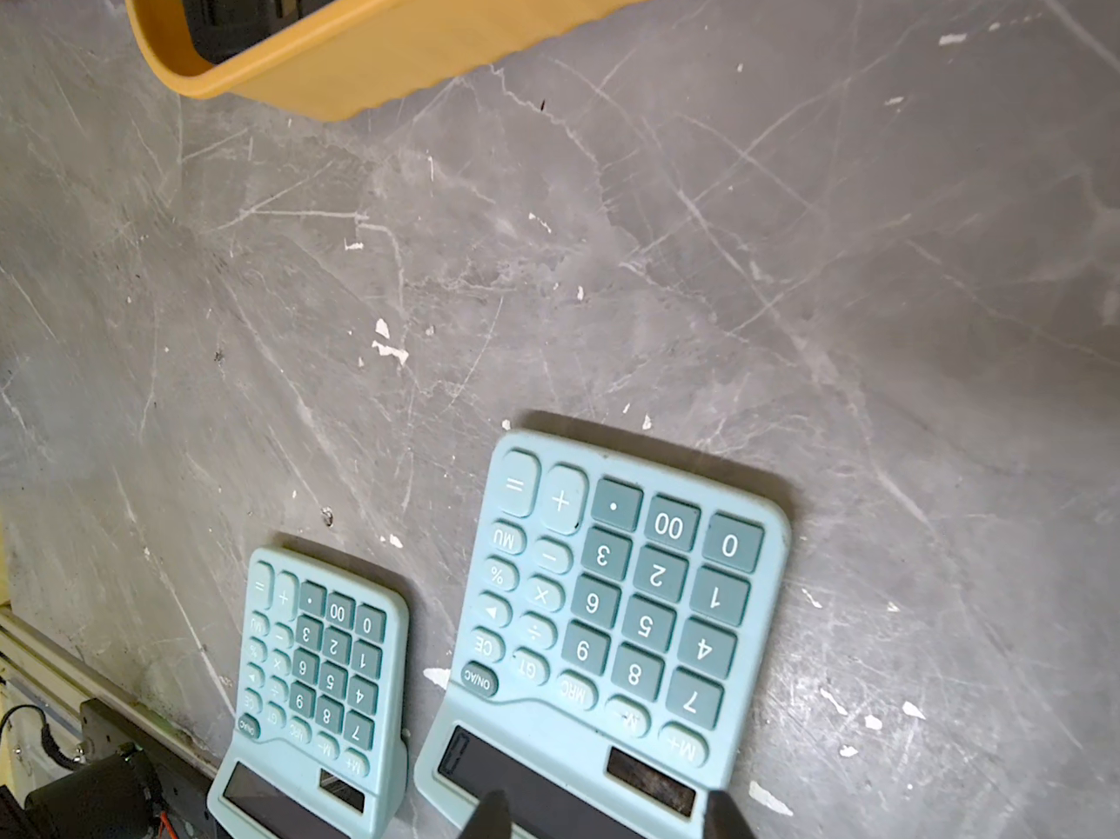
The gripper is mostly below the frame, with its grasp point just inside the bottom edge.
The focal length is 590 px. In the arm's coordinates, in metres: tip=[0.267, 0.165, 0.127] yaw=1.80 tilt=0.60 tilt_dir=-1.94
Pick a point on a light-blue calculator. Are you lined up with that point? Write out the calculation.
Light-blue calculator: pixel (627, 569)
Where the gripper would land if it went straight down: (765, 613)
Offset right in the picture ~ -0.050 m
Offset up in the picture ~ 0.007 m
Picture right, in the arm's axes = (cos(yaw), sin(yaw)) = (cos(1.80), sin(1.80)) = (-0.227, 0.974)
Picture up, in the arm's axes = (-sin(yaw), cos(yaw)) = (-0.974, -0.227)
Move = offset right * picture right + offset up * picture up = -0.050 * (-0.227, 0.974) + 0.007 * (-0.974, -0.227) = (0.005, -0.050) m
Target = tip + move = (0.267, 0.165) + (0.005, -0.050) = (0.272, 0.115) m
Distance to move = sqrt(0.005**2 + (-0.050)**2) = 0.050 m
Lined up (within 0.02 m)? 0.050 >= 0.02, so no
